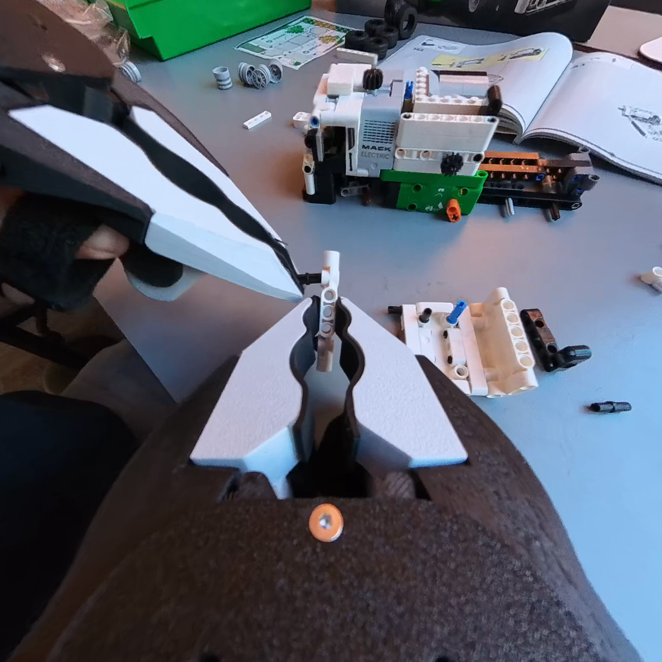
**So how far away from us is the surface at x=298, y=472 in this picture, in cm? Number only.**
13.5

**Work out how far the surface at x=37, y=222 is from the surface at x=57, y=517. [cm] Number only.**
13.7

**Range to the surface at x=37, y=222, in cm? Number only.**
9.0

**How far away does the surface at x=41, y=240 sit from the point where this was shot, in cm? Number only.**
9.2

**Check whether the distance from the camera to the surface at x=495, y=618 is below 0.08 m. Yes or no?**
Yes

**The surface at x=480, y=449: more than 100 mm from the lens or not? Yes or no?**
No

